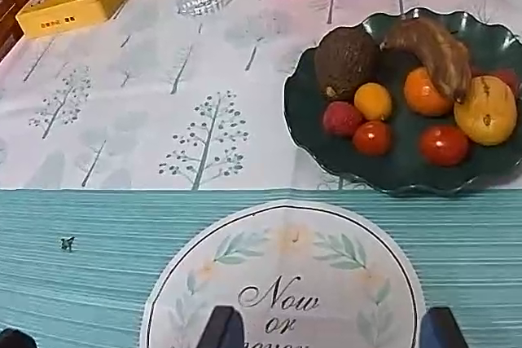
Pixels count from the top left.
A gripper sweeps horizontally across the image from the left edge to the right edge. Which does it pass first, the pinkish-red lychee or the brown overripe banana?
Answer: The pinkish-red lychee.
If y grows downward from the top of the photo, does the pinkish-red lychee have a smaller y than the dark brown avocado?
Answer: No.
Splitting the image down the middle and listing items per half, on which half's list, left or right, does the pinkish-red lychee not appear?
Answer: Left.
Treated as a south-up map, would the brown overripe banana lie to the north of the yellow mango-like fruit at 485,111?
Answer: No.
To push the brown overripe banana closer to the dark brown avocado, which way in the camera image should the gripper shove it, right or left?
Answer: Left.
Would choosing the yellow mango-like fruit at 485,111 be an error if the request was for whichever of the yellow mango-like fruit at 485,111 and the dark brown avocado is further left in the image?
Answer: Yes.
